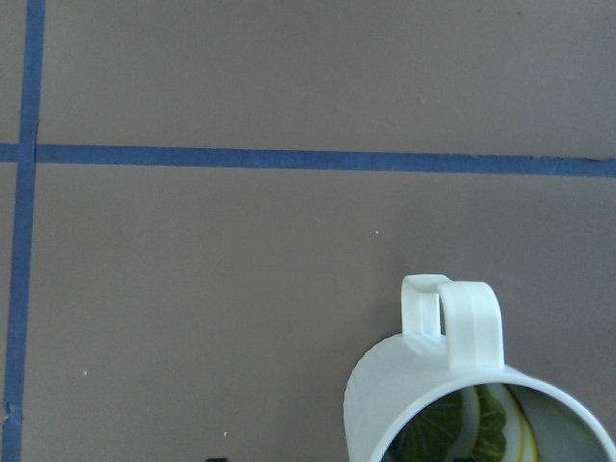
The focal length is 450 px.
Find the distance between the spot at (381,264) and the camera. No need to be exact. 24cm
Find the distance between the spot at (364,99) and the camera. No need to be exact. 24cm
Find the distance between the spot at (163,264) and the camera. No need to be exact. 24cm
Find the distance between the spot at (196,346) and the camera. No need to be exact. 23cm
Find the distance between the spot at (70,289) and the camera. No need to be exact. 24cm
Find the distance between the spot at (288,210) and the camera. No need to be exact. 24cm
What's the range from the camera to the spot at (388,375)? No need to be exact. 18cm
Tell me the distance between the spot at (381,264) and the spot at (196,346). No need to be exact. 11cm
